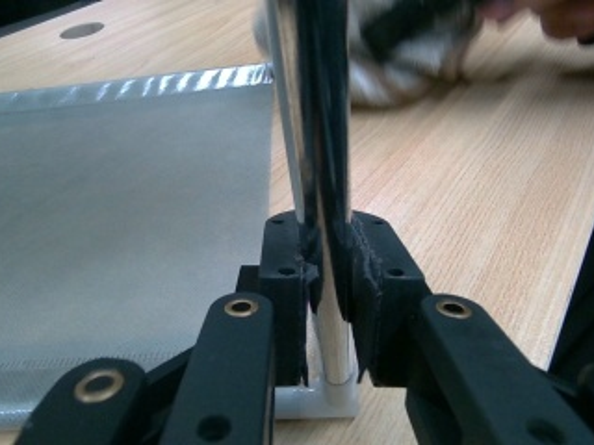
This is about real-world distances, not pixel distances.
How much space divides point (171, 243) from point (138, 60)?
256 mm

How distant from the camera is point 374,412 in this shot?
127 mm

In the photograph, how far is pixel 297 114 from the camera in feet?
0.229

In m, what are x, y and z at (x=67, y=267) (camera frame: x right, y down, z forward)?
(-0.112, 0.022, 0.193)

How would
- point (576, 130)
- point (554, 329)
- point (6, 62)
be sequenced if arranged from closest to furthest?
1. point (554, 329)
2. point (576, 130)
3. point (6, 62)

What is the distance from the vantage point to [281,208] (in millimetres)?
211

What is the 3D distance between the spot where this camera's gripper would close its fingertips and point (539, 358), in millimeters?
94

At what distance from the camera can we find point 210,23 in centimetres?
43.0

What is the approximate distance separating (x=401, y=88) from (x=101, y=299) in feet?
0.716

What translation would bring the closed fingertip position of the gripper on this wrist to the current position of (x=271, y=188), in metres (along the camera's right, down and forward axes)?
(-0.020, -0.027, 0.110)

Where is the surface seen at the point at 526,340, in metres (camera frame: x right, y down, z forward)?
(0.084, 0.043, 0.150)

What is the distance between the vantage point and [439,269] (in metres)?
0.175

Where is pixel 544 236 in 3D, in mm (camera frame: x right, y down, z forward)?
(112, 6, 184)

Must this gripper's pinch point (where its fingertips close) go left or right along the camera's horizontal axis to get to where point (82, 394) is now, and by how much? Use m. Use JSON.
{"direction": "left", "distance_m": 0.036}

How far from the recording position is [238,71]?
324 mm

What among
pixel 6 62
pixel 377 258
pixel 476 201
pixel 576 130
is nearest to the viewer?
pixel 377 258

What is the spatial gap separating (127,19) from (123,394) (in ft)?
1.714

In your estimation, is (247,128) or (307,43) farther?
(247,128)

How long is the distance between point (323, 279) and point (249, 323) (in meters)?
0.025

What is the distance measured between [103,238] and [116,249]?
13mm

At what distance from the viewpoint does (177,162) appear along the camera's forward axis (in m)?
0.249

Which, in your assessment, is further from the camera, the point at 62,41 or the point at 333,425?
the point at 62,41

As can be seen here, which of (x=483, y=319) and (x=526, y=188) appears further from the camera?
(x=526, y=188)

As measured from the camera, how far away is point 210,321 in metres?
0.067

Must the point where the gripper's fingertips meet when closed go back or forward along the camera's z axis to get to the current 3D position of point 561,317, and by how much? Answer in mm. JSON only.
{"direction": "forward", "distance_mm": 42}

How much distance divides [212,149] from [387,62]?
4.87 inches

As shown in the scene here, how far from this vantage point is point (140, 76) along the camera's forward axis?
344 mm
